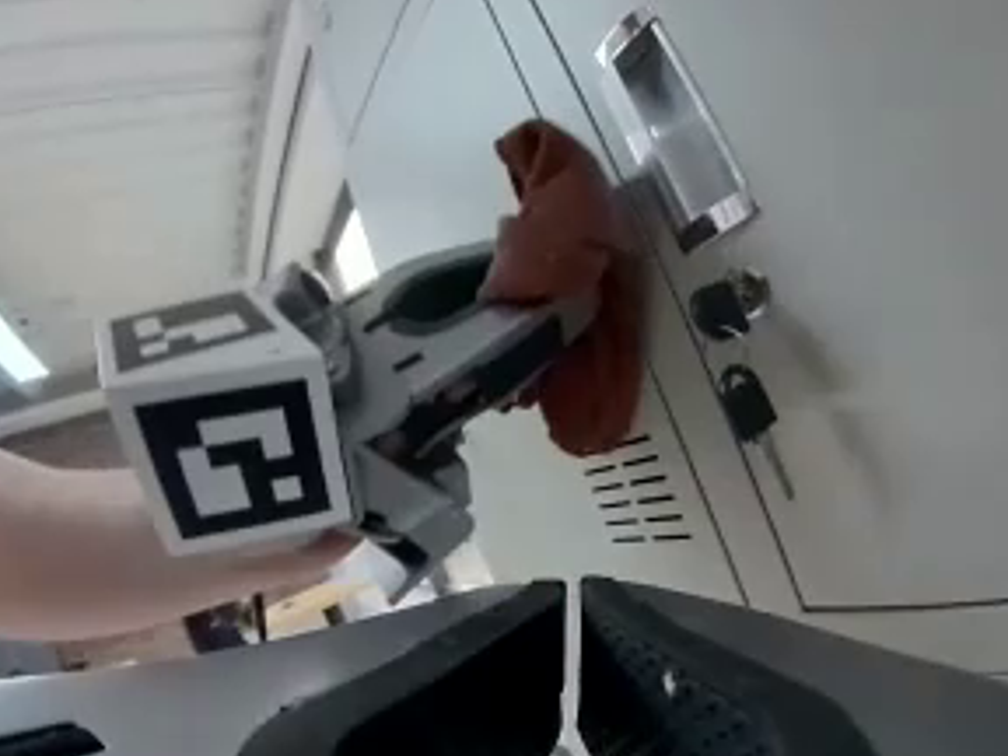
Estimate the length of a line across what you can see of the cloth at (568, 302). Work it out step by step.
Physical size ≈ 15.1 cm
Opposite edges: (506, 134), (620, 442)
Size in the image = √((620 - 506)² + (442 - 134)²) = 328 px
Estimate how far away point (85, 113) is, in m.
1.57
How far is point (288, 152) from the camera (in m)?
2.11
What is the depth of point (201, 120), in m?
1.94
